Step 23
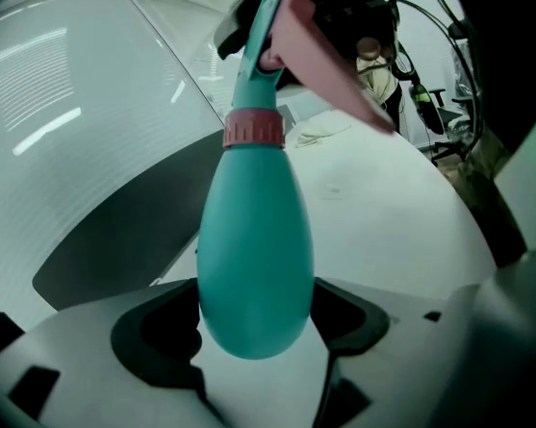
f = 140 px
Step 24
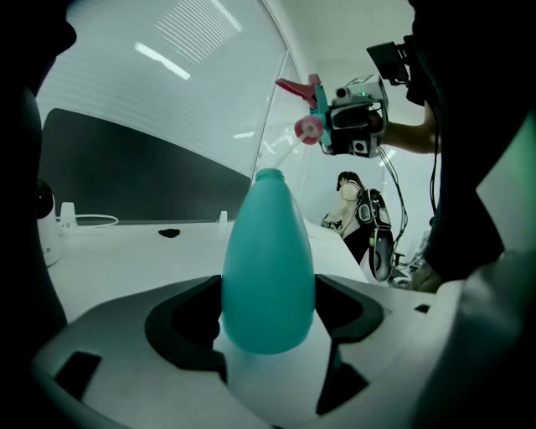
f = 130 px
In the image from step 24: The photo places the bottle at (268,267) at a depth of 6.5 centimetres.
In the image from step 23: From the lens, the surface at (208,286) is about 6.1 centimetres away.
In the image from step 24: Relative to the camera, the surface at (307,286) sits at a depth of 7.0 centimetres.
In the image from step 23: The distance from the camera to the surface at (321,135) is 55.1 centimetres.
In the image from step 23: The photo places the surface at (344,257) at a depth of 17.0 centimetres.
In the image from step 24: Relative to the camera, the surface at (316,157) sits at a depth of 144.2 centimetres.
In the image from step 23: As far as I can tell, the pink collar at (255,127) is 5.7 centimetres from the camera.
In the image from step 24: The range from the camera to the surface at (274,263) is 6.6 centimetres.
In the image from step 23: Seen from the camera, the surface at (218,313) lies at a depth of 6.1 centimetres.
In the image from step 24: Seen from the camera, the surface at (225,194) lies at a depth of 55.7 centimetres.
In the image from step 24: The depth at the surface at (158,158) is 27.7 centimetres.
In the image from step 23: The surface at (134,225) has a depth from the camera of 27.9 centimetres.
